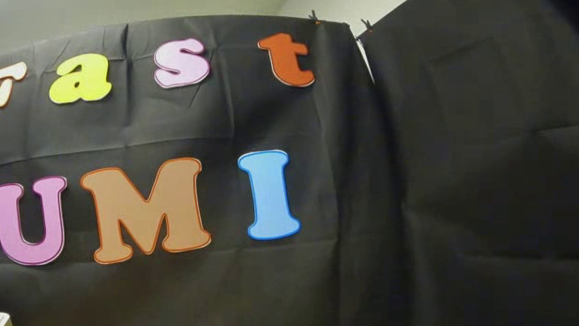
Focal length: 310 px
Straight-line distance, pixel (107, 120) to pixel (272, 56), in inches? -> Roughly 26.6 in.
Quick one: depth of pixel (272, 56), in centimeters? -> Roughly 117.7 cm.
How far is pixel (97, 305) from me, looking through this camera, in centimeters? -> Roughly 67.0 cm.
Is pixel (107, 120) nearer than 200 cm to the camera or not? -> Yes.
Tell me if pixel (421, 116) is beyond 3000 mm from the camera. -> No.
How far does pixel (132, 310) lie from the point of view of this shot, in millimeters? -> Roughly 705 mm.
